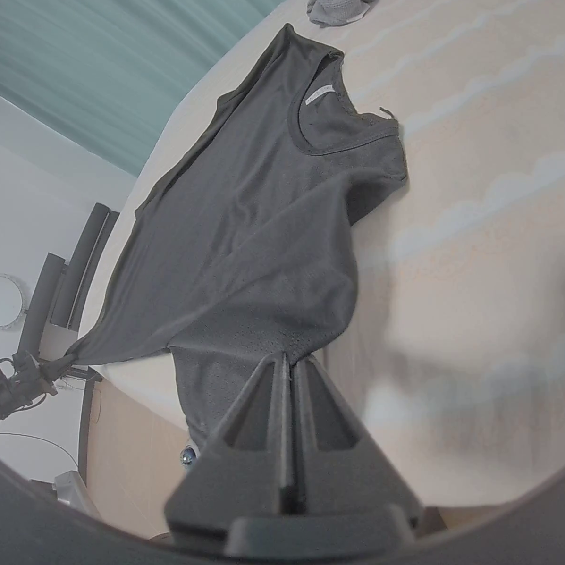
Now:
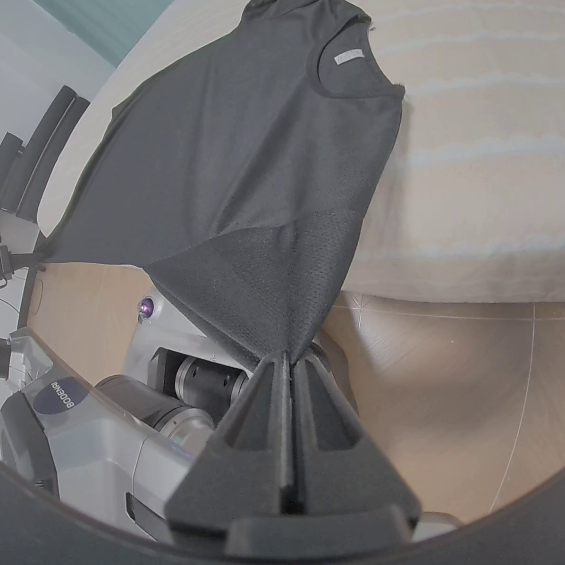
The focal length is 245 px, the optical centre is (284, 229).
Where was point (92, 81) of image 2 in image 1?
[120, 194]
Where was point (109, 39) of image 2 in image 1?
[128, 155]
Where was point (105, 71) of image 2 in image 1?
[130, 182]
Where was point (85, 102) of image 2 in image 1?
[117, 214]
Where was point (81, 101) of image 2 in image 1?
[114, 214]
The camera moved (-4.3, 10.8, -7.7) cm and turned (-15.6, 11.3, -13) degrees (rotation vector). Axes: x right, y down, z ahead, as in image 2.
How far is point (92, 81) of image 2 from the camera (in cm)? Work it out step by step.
In image 1: (120, 194)
Lens distortion: too large to triangulate
Estimated depth ≈ 180.0 cm
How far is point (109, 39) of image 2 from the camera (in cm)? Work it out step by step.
In image 1: (128, 155)
Lens distortion: too large to triangulate
Estimated depth ≈ 165.8 cm
